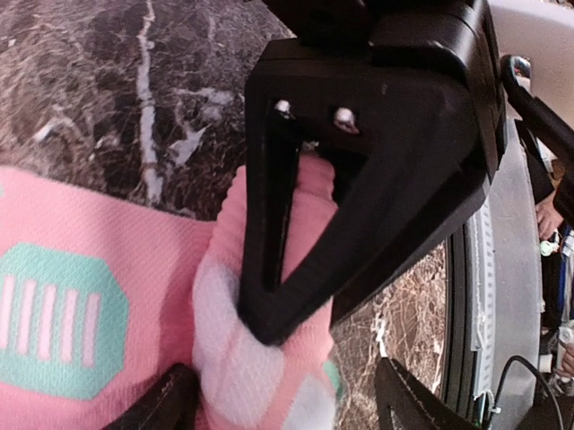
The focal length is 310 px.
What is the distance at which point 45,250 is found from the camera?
0.252ft

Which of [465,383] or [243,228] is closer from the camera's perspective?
[243,228]

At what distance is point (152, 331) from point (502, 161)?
52.0 centimetres

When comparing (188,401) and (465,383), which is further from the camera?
(465,383)

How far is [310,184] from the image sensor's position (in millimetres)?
95

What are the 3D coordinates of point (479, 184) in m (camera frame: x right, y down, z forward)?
(0.061, -0.010, 0.080)

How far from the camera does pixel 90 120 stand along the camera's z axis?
9.3cm

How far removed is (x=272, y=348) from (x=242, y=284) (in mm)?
20

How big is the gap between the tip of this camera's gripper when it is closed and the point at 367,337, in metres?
0.075

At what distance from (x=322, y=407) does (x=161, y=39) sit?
0.153 metres

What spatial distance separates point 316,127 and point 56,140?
8.7 cm

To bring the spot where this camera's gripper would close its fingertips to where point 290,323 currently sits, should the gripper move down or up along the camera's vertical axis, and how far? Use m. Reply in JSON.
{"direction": "up", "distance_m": 0.026}

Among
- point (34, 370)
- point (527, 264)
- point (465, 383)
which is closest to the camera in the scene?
point (34, 370)

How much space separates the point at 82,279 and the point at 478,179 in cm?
12.6

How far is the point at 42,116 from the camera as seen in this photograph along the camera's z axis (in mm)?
83

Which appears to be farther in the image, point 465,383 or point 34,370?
point 465,383

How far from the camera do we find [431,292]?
0.197 metres

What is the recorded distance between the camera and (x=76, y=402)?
0.070 meters

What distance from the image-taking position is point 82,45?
0.093m

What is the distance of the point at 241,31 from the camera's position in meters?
0.142

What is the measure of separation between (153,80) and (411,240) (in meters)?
0.113

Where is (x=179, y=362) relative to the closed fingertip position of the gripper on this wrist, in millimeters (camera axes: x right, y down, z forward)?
(-36, -4, 1)

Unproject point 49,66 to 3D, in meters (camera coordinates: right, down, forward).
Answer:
(-0.088, -0.057, 0.085)

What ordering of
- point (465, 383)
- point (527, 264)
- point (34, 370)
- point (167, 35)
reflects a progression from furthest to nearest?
point (527, 264) → point (465, 383) → point (167, 35) → point (34, 370)

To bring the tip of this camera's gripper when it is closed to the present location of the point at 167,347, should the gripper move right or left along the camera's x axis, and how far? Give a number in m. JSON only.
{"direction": "left", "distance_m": 0.040}

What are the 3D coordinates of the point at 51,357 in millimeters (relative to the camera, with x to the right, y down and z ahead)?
(-70, 43, 69)

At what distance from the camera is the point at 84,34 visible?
0.094 m
